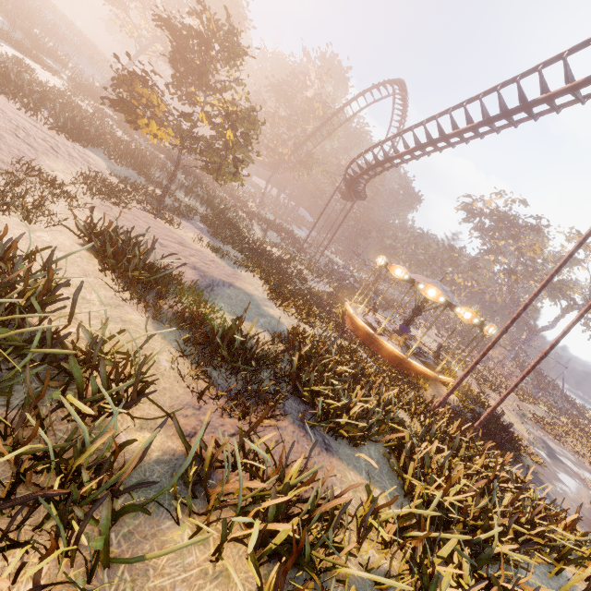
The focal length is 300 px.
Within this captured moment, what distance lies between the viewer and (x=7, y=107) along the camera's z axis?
11.0m

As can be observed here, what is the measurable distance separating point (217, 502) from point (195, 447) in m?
0.71

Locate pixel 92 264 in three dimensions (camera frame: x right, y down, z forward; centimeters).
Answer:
(-482, -74, 703)

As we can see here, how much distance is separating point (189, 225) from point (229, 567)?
47.2 ft

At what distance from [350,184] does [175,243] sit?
1903cm

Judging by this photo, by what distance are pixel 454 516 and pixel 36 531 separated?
5.83 metres

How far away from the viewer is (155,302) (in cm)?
709

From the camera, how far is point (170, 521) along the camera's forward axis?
10.9ft

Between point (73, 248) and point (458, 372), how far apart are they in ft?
97.9

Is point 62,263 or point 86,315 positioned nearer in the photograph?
point 86,315

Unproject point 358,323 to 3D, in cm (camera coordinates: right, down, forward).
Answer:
(365, 163, 1706)

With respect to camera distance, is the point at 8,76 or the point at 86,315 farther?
the point at 8,76

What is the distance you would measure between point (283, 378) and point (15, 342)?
16.2 ft

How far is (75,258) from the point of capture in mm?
6848

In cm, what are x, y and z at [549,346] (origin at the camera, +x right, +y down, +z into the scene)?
(833, 168, 967)

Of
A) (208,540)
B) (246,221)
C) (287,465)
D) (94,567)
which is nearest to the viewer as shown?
(94,567)

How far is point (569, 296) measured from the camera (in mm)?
49281

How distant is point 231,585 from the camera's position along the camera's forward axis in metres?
3.12

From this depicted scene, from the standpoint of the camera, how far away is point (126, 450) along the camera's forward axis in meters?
3.74

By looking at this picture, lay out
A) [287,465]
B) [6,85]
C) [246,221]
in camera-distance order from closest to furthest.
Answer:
1. [287,465]
2. [6,85]
3. [246,221]

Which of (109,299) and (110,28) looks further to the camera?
(110,28)

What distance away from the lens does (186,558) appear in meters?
3.12

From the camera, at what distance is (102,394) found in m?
3.59
